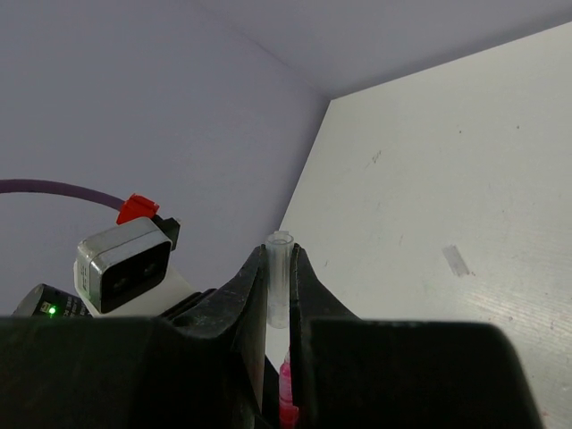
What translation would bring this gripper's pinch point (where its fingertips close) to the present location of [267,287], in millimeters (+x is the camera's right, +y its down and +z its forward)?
(-2, 3, -49)

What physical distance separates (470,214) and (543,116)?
141 millimetres

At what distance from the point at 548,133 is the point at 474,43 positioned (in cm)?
22.6

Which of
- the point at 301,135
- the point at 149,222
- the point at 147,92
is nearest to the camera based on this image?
the point at 149,222

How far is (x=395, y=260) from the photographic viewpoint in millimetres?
515

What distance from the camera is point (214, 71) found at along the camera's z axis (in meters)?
0.762

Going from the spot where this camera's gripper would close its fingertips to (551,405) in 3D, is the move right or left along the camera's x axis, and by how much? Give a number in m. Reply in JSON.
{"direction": "right", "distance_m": 0.234}

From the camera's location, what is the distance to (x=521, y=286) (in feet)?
1.195

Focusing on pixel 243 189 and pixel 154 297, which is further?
pixel 243 189

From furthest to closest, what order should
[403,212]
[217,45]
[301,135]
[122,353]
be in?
1. [301,135]
2. [217,45]
3. [403,212]
4. [122,353]

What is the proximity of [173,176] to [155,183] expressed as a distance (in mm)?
39

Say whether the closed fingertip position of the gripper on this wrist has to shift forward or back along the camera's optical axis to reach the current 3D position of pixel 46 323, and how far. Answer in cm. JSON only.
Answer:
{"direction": "back", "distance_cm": 11.4}

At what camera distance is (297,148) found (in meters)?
0.874

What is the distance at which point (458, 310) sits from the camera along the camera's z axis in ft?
1.343

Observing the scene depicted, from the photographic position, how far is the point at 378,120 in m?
0.686

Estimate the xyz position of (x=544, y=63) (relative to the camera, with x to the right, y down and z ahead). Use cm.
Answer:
(32.0, -18.9, 44.2)

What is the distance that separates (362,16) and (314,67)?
8.71 inches

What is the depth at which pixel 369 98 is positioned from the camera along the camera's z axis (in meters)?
0.741

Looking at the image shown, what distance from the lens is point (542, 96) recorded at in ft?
1.401

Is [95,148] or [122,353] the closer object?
[122,353]

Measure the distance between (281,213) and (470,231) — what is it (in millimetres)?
498

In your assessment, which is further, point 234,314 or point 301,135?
point 301,135

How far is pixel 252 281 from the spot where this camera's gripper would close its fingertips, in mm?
45

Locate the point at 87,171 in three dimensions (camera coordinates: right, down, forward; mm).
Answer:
(-388, -78, 657)

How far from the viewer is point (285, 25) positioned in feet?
2.281

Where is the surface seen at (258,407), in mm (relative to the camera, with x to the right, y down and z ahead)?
(-8, 43, 77)

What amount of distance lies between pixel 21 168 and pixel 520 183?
0.768 meters
